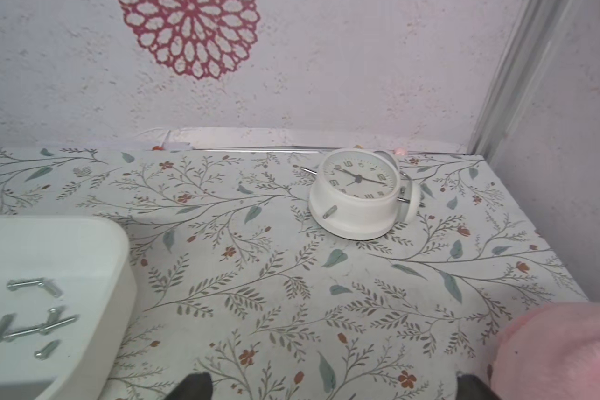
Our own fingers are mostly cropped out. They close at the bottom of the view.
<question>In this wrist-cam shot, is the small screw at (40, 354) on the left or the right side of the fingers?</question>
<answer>left</answer>
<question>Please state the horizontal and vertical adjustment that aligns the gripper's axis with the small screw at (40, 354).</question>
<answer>Left 231 millimeters / down 115 millimeters.</answer>
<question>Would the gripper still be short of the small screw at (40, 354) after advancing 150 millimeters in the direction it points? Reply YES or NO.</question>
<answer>NO.</answer>
